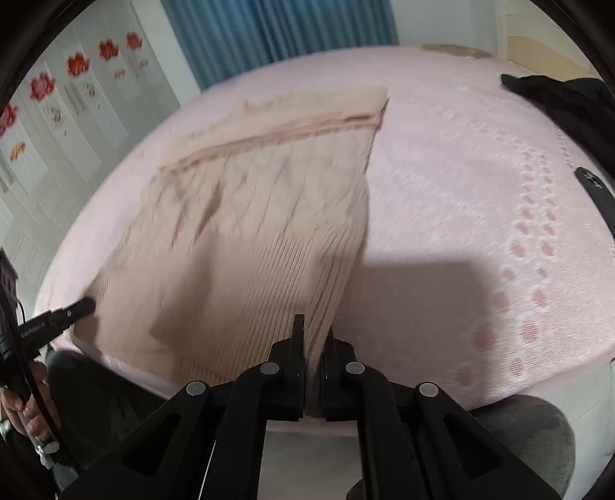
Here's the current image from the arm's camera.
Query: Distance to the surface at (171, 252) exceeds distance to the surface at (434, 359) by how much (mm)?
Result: The gap is 90 millimeters.
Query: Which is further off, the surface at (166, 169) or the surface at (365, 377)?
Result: The farther one is the surface at (166, 169).
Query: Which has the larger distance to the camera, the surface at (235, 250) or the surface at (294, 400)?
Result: Looks like the surface at (235, 250).
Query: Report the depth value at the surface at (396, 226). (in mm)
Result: Around 158 millimeters.
